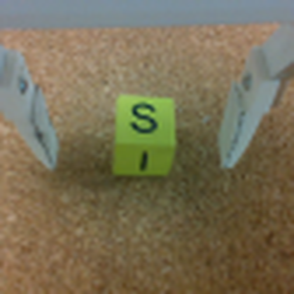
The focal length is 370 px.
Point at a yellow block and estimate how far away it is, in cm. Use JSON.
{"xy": [145, 134], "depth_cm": 20.1}
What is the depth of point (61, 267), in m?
0.200
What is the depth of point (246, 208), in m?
0.223
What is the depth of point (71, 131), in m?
0.243
